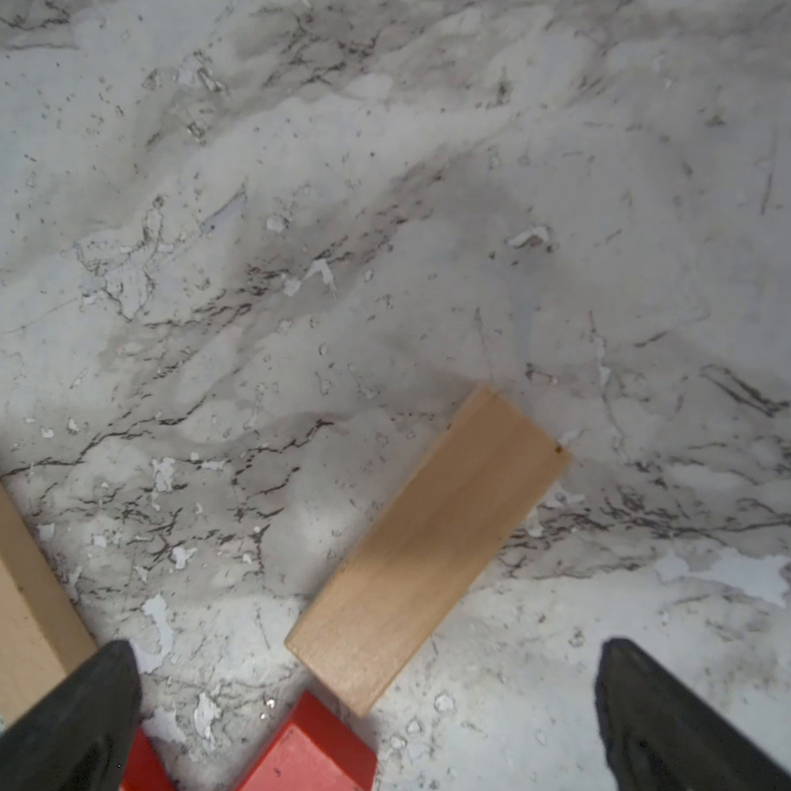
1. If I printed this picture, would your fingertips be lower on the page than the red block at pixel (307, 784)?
no
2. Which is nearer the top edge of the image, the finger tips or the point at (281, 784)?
the finger tips
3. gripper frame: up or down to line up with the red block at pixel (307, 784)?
down
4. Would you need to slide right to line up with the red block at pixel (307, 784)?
no
